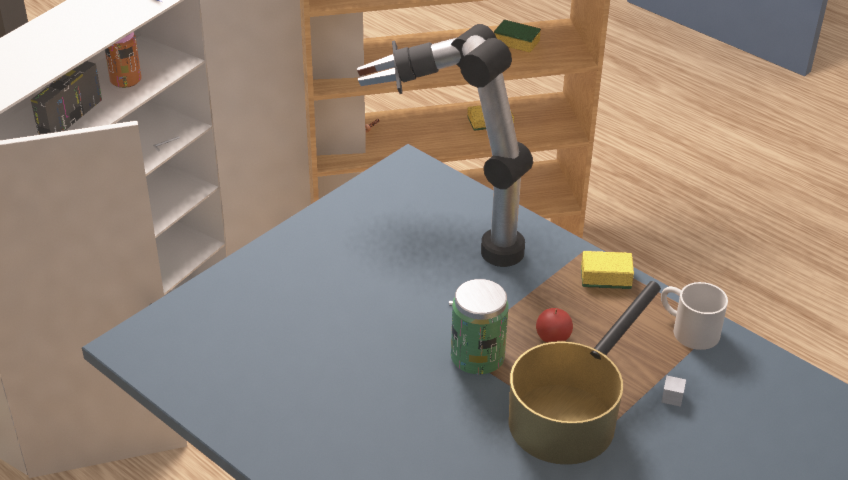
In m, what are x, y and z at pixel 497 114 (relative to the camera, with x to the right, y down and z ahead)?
(0.121, -0.206, 2.149)

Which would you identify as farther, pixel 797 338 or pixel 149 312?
pixel 797 338

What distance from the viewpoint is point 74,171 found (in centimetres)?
250.3

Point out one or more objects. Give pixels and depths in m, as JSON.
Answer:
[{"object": "mug", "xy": [697, 314], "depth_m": 2.118}, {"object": "pot", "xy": [570, 394], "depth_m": 2.077}]

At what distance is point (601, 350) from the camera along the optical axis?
6.646 ft

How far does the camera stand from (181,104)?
10.265ft

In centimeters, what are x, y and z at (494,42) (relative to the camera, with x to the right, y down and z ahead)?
(11.4, -32.0, 212.1)

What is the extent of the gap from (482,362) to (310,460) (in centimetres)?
32.0

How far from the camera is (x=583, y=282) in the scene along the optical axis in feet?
7.457

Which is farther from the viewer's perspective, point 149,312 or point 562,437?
point 149,312

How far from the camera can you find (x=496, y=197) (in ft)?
7.370

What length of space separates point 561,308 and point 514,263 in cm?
13.2

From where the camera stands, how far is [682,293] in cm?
215.5

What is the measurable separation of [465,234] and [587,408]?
46.8cm

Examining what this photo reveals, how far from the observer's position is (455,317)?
206.0cm

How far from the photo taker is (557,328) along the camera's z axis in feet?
6.996

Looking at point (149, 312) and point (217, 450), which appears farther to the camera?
point (149, 312)

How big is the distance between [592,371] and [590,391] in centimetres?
4.3
